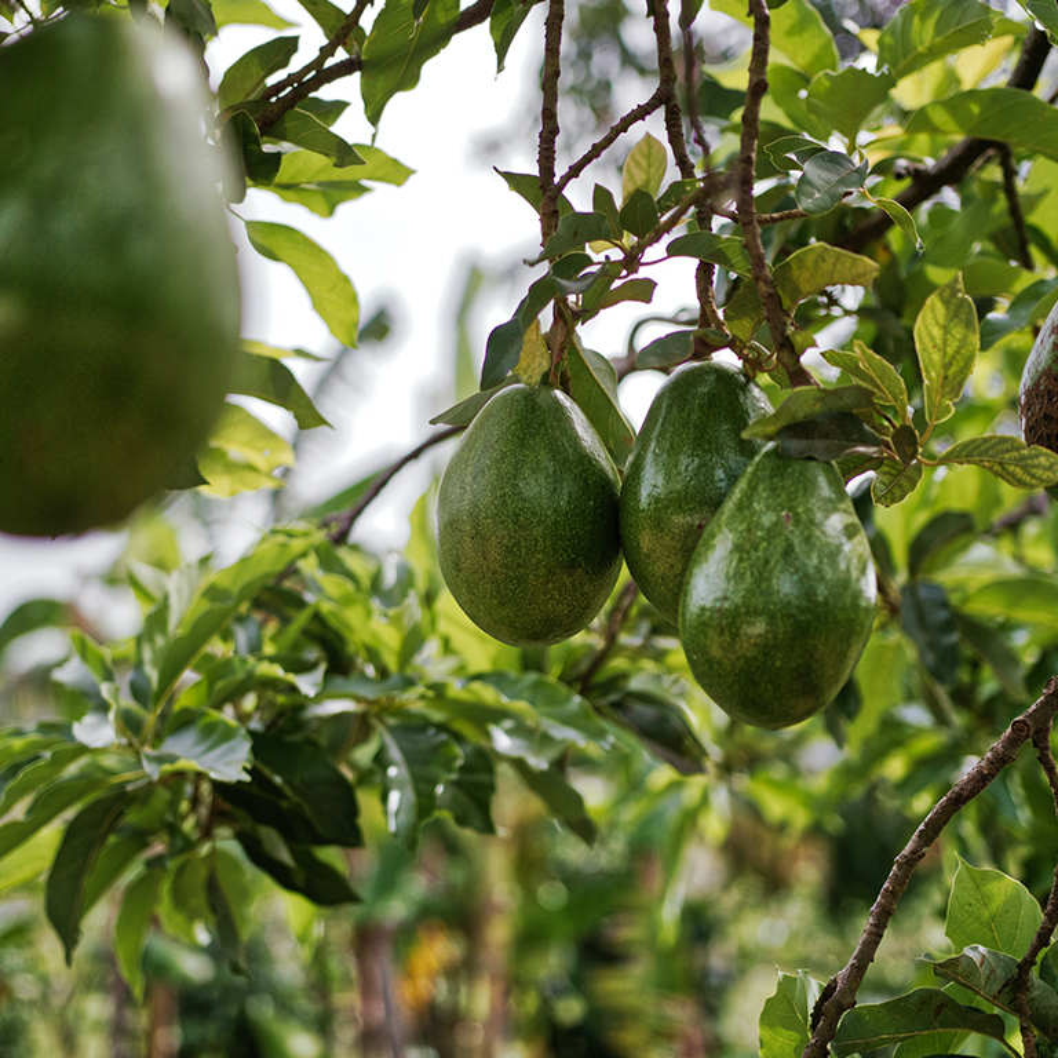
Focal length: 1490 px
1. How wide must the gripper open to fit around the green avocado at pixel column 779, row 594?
9.2 cm
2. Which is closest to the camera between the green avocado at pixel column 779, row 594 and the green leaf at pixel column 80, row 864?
The green avocado
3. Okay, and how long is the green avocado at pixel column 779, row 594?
13.4 cm
